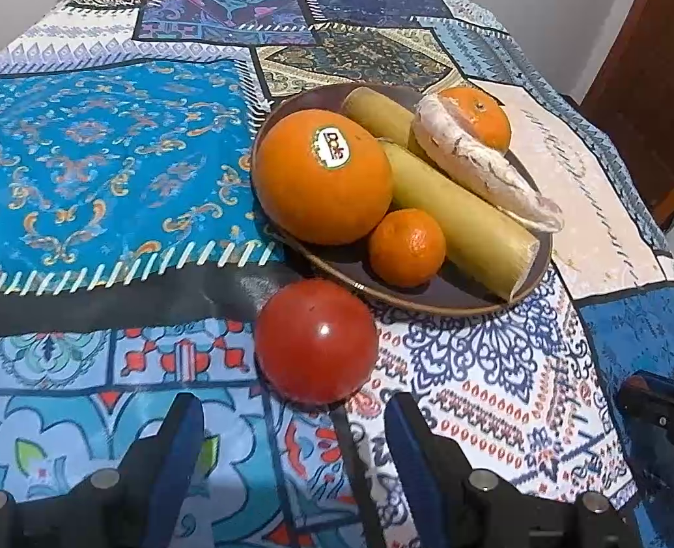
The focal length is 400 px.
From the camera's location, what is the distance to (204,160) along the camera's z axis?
0.713 feet

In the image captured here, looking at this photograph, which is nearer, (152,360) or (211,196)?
(152,360)

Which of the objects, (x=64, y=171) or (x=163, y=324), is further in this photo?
(x=64, y=171)

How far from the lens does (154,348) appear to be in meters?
0.158

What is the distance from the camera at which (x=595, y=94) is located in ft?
5.500

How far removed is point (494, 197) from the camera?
188mm

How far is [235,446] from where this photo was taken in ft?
0.476

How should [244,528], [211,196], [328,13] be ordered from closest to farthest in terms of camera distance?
[244,528] < [211,196] < [328,13]

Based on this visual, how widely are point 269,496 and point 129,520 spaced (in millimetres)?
85

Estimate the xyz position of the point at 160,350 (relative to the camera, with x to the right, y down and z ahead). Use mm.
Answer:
(-76, 32, 158)

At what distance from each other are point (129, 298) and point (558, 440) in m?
0.224

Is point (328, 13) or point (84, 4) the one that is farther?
point (328, 13)

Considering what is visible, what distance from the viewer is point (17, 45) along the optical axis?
256 millimetres

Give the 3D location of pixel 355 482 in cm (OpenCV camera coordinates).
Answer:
(0.9, 8.2, 14.4)

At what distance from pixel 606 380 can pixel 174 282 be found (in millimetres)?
257

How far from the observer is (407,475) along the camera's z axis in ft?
0.293

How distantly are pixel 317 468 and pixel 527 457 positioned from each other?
101mm

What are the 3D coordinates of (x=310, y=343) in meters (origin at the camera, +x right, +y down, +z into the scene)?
(-0.009, 0.024, 0.141)

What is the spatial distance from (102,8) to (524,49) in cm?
185.4

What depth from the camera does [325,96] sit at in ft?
0.869

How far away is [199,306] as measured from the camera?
6.81 inches

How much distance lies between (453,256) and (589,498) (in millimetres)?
145

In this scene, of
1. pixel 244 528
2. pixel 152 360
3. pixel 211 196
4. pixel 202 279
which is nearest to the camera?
pixel 244 528
